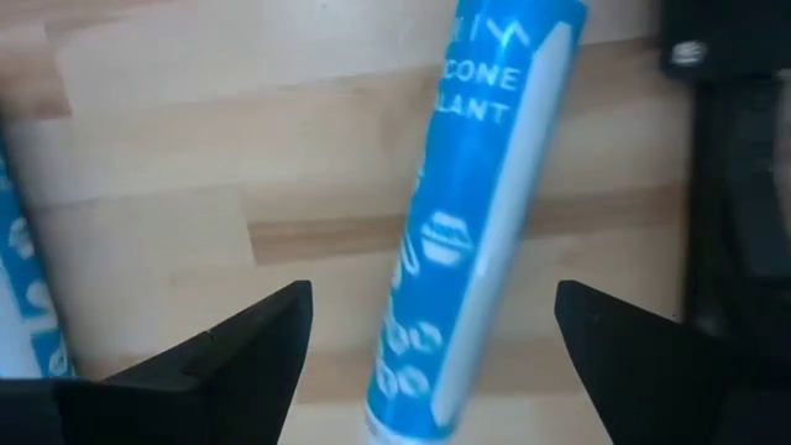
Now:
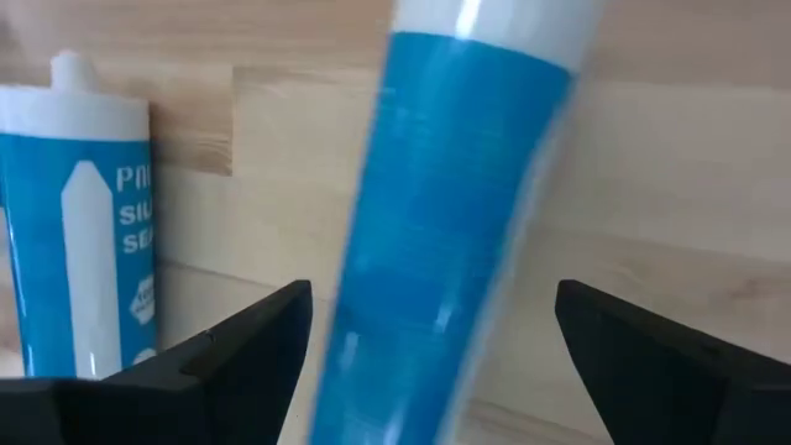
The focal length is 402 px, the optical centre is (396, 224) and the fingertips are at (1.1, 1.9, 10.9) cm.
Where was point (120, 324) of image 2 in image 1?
[7, 268]
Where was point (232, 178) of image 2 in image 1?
[73, 117]
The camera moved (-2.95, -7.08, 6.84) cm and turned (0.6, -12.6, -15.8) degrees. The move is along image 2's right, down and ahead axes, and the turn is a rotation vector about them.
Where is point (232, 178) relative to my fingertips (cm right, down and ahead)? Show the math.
Match in image 1: (73, 117)
Lens distortion: small
Without the rotation = (73, 117) rotated by (-0.6, 12.6, 15.8) degrees = (232, 72)
Disparity in y = 72 - 178 = -106 px
Pixels from centre = 72 - 224 = -152 px
Depth = (focal length * move down - pixels from centre * move ahead) / disparity = (402 * (-7.08) - (-152) * 6.84) / (-106) = (-2846.16 - (-1039.68)) / (-106) = -1806.48 / (-106) = 17.0 cm
Right of the camera = (x - centre x) * depth / focal length = (232 - 396) * 17.0 / 402 = -6.9 cm
Down from the camera = (y - centre y) * depth / focal length = (178 - 224) * 17.0 / 402 = -1.9 cm
From the fingertips = (right, down, depth) - fingertips = (-6.9, -1.9, 17.0) - (1.1, 1.9, 10.9) = (-8.0, -3.8, 6.1) cm
Would closing now pinch that exact spot? no
